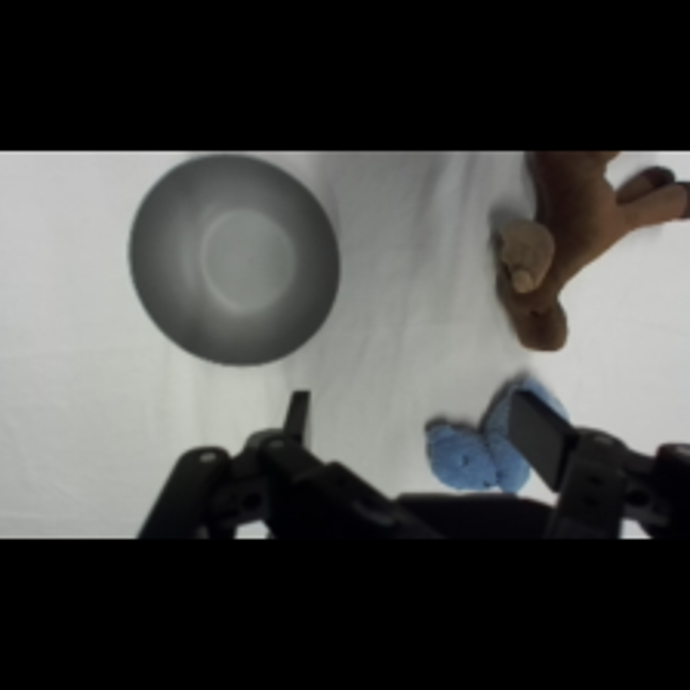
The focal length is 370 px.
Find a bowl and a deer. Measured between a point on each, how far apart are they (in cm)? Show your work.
Bowl: pixel (235, 257), depth ≈ 36.3 cm
Deer: pixel (577, 232), depth ≈ 31.6 cm
Difference in the image plane ≈ 30.4 cm
Depth difference = 36.3 − 31.6 = 4.7 cm
Total distance = √(difference in the image plane² + depth difference²) = √(30.4² + 4.7²) = 30.8 cm
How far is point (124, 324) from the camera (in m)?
0.38
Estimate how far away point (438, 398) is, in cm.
41.2
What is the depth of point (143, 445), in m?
0.42
